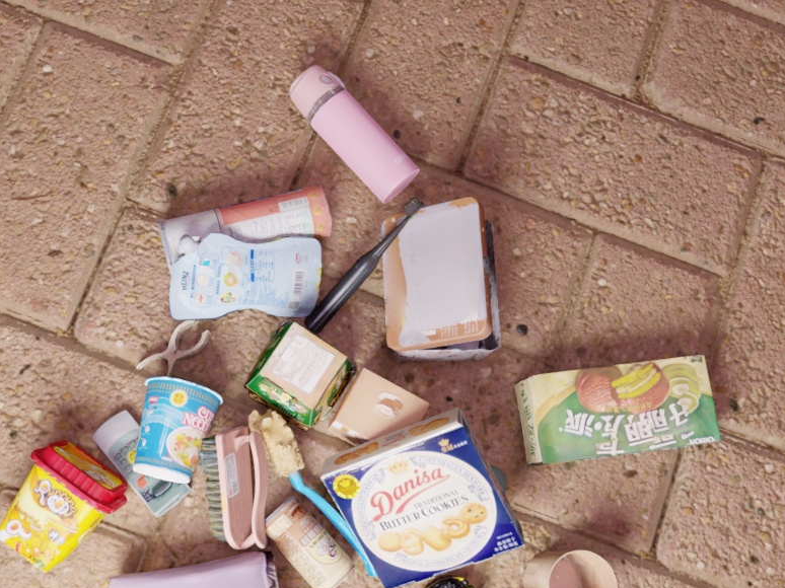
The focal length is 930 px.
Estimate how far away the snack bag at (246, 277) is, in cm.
116.5
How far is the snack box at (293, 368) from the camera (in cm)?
114.8
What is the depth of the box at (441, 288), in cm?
115.5
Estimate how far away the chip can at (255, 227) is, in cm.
119.2
